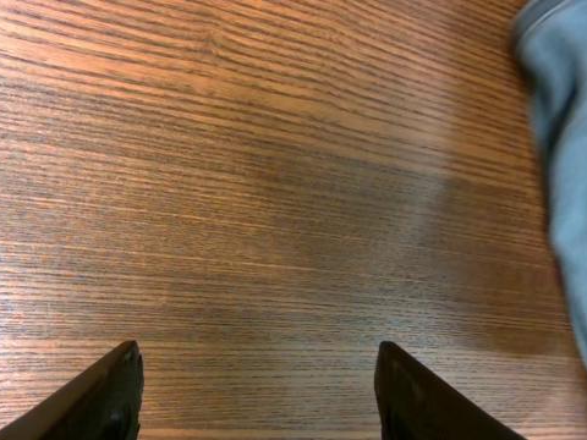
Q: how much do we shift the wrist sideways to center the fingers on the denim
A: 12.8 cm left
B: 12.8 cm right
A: B
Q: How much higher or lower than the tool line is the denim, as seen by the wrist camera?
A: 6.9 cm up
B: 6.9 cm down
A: A
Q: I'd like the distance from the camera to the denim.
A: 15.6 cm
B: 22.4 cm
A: A
